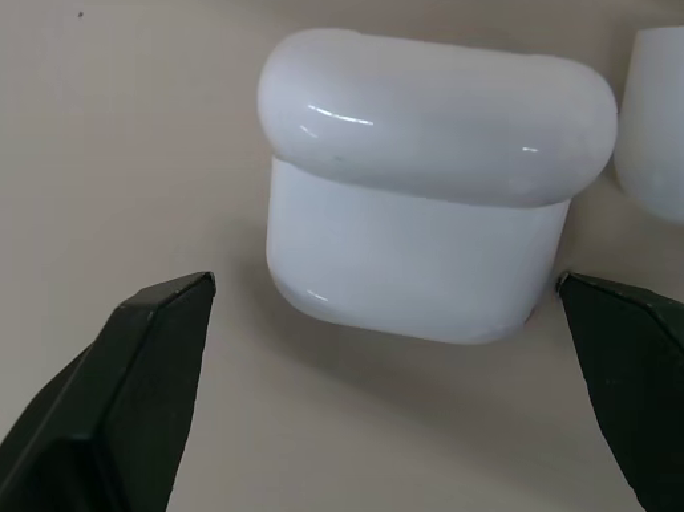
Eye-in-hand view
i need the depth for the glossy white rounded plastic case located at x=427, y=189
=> 0.073 m
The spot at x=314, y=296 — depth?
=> 0.089 m
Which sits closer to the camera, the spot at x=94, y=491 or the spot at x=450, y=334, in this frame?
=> The spot at x=94, y=491
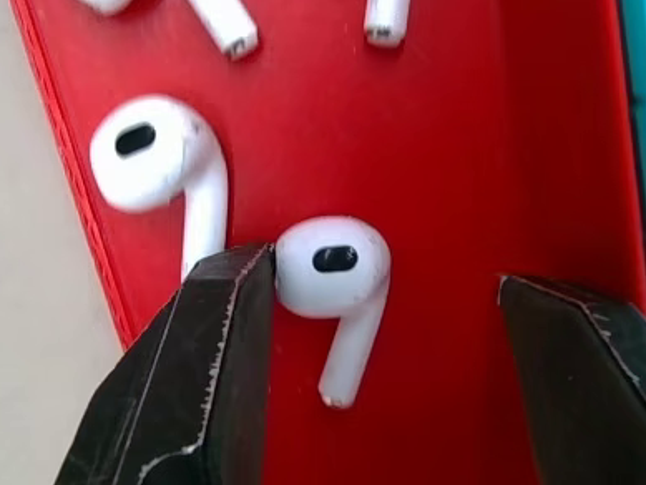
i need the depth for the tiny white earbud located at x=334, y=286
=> 0.094 m
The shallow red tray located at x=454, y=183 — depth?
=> 0.105 m
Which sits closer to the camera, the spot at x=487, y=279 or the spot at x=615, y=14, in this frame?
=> The spot at x=615, y=14
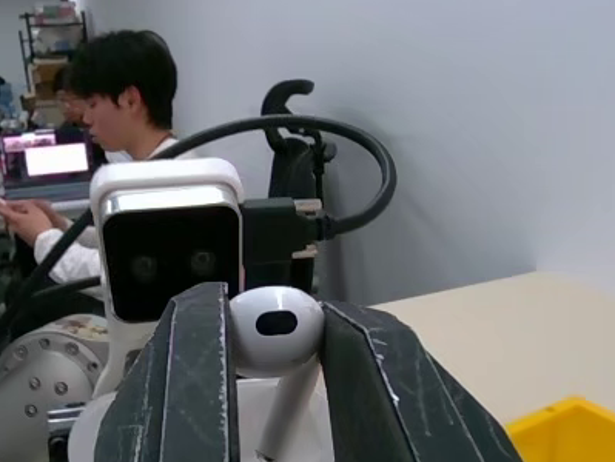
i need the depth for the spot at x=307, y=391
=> 0.129 m
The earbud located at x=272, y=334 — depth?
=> 0.099 m
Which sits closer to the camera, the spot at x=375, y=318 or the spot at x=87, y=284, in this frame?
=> The spot at x=375, y=318
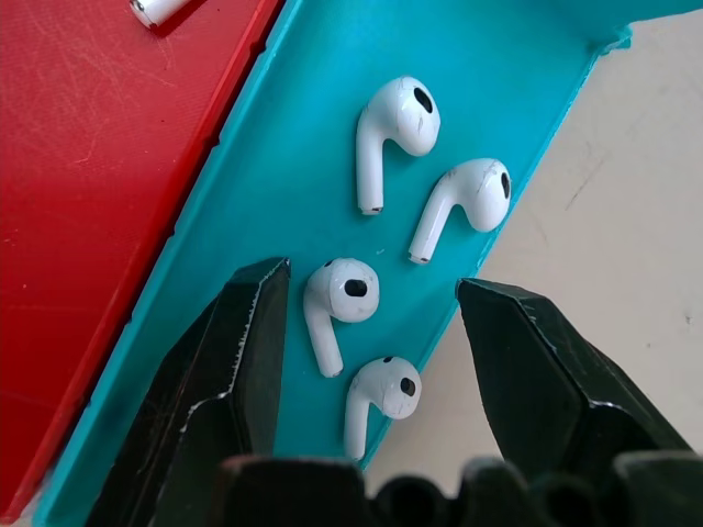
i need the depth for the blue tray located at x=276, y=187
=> 0.099 m
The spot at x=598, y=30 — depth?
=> 0.111 m
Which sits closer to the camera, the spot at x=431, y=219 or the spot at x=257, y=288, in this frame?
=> The spot at x=257, y=288
